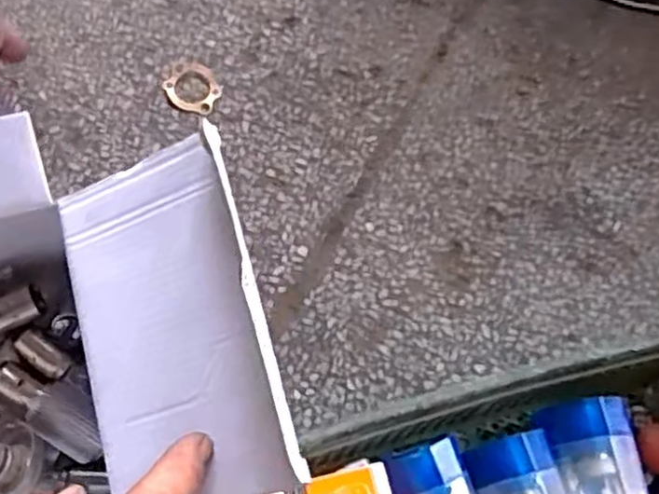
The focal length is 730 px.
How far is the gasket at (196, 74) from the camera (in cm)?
48.0
